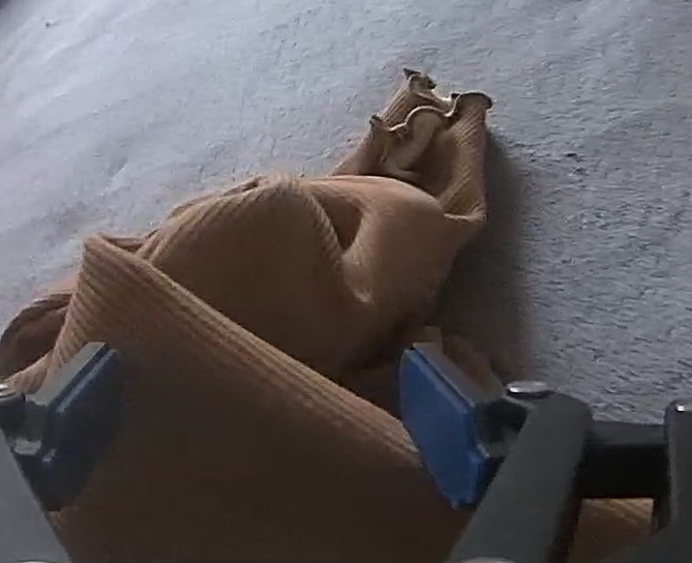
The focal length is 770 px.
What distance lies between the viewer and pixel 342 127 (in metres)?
0.392

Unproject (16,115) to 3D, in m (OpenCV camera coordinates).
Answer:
(-0.301, -0.147, 0.645)

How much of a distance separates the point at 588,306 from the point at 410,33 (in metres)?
0.229

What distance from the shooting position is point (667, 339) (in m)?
0.231

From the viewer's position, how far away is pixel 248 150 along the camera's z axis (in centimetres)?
42.3

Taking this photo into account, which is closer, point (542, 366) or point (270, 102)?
point (542, 366)

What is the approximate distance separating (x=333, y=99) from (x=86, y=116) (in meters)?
0.246

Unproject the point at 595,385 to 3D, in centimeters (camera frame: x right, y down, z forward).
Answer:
(7.9, 3.4, 23.4)

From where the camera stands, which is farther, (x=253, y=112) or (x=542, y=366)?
(x=253, y=112)

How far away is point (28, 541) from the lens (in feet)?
0.212

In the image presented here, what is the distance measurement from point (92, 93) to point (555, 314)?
460 millimetres

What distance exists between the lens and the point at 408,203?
8.86 inches

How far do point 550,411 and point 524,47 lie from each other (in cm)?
30.2

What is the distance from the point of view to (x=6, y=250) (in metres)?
0.478

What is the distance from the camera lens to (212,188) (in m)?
0.414

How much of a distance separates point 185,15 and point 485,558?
61.8 cm

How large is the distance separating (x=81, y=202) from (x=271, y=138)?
0.477 feet

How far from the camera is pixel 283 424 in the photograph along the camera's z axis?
14.4 cm

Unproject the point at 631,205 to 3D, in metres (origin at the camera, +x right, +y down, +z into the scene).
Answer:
(0.106, -0.025, 0.272)

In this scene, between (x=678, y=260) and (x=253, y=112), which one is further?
(x=253, y=112)

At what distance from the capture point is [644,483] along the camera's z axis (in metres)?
0.090
